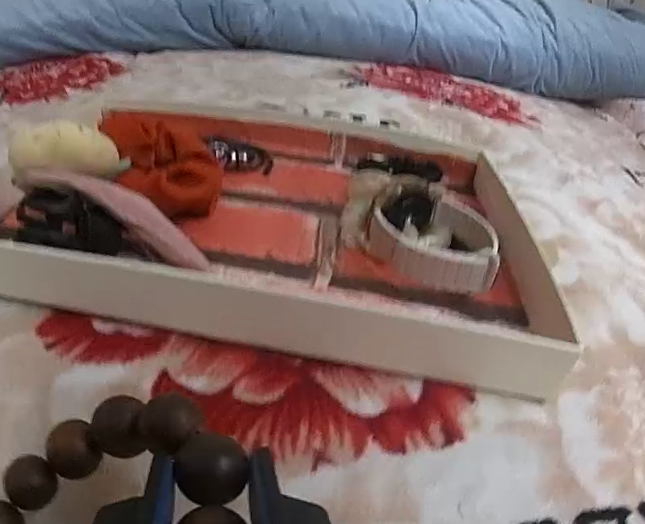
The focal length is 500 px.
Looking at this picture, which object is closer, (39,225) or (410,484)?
(410,484)

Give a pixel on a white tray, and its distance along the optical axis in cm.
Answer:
[232,329], 20.9 cm

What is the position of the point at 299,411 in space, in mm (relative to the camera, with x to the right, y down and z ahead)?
(-8, 59, 190)

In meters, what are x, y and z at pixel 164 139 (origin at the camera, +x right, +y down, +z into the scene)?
(-0.100, -0.083, 0.308)

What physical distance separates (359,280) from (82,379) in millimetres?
151

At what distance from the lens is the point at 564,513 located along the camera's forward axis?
165mm

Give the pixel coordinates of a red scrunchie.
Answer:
[168, 168]

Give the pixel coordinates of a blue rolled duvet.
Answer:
(256, 16)

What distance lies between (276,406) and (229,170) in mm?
213

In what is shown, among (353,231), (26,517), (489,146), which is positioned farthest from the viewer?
(489,146)

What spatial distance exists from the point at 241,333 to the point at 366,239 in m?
0.109

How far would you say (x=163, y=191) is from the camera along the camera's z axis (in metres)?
0.263

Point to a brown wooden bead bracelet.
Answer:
(119, 429)

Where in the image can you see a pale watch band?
(432, 245)

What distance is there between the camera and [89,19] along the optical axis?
0.687m

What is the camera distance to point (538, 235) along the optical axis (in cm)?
35.5

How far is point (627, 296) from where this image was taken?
11.86 inches

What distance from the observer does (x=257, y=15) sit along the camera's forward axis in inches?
28.96

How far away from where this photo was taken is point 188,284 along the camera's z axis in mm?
196

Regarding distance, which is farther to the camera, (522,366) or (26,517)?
(522,366)

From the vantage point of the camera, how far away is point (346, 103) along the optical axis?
533 millimetres

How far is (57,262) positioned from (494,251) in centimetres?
21.7
